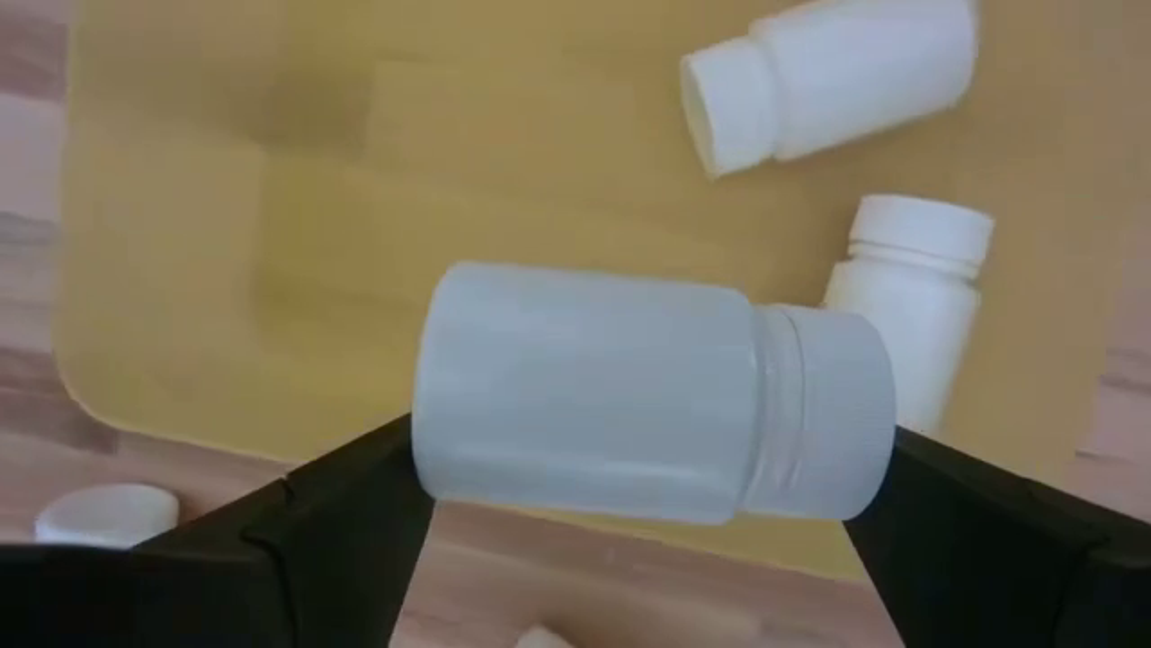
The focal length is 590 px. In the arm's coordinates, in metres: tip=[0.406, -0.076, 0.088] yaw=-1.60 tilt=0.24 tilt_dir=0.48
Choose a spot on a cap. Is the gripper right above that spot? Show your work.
Cap: at (729, 90)
Going straight down, the gripper lands at: (635, 426)
Error right in the picture ≈ 0.022 m
Error up in the picture ≈ 0.073 m
Picture right, in the arm's axes = (cos(yaw), sin(yaw)) = (cos(-1.60), sin(-1.60)) = (-0.029, -1.000)
Picture up, in the arm's axes = (-sin(yaw), cos(yaw)) = (1.000, -0.029)
Move = error right · picture right + error up · picture up = 0.022 · (-0.029, -1.000) + 0.073 · (1.000, -0.029) = (0.072, -0.024) m
New position = tip + move = (0.406, -0.076) + (0.072, -0.024) = (0.478, -0.100) m
Length of the move = √(0.072² + (-0.024)²) = 0.076 m
Lined up (within 0.02 m)? 0.076 ≥ 0.02, so no
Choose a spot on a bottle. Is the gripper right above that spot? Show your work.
Bottle: at (630, 396)
Going straight down, the gripper lands at: (635, 426)
Error right in the picture ≈ 0.000 m
Error up in the picture ≈ 0.013 m
Picture right, in the arm's axes = (cos(yaw), sin(yaw)) = (cos(-1.60), sin(-1.60)) = (-0.029, -1.000)
Picture up, in the arm's axes = (-sin(yaw), cos(yaw)) = (1.000, -0.029)
Move = error right · picture right + error up · picture up = 0.000 · (-0.029, -1.000) + 0.013 · (1.000, -0.029) = (0.013, 0.000) m
New position = tip + move = (0.406, -0.076) + (0.013, 0.000) = (0.419, -0.076) m
Length of the move = √(0.013² + 0.000²) = 0.013 m
Lined up (within 0.02 m)? 0.013 < 0.02, so yes
